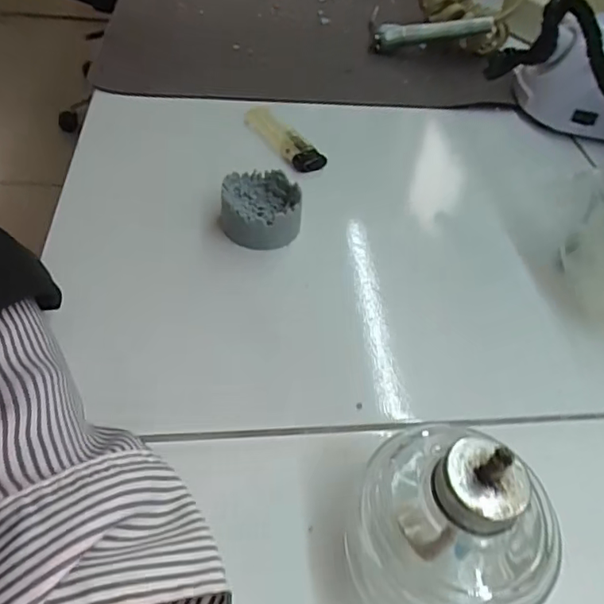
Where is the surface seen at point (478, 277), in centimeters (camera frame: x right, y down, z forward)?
(16.4, -2.3, 50.2)

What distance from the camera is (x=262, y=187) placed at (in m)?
0.35

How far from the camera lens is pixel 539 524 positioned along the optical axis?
19.1cm

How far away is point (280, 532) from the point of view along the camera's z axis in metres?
0.22

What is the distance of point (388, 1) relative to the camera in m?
0.55

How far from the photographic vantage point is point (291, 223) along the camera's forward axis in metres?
0.32

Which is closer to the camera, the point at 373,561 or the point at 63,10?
the point at 373,561

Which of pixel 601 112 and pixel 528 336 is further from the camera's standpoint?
pixel 528 336

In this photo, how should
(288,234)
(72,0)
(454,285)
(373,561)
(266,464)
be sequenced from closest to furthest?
(373,561) → (266,464) → (288,234) → (454,285) → (72,0)

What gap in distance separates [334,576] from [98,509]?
103 millimetres

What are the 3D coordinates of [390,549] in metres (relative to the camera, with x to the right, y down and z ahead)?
(0.034, 0.095, 0.208)

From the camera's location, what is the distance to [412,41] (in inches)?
19.46

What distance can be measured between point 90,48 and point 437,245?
133.6 centimetres

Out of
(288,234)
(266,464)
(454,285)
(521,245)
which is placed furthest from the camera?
(454,285)

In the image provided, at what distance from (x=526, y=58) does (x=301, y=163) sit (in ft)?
0.53

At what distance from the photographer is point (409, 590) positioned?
0.20m

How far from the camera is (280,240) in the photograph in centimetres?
32.9

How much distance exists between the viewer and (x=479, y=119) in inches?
17.28

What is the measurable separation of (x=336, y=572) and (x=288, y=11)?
567mm

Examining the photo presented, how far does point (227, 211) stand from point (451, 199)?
0.737 feet

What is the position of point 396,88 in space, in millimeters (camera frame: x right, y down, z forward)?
(102, -228, 578)

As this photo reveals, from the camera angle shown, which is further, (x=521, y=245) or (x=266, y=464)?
(x=521, y=245)

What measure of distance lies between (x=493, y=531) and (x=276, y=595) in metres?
0.09
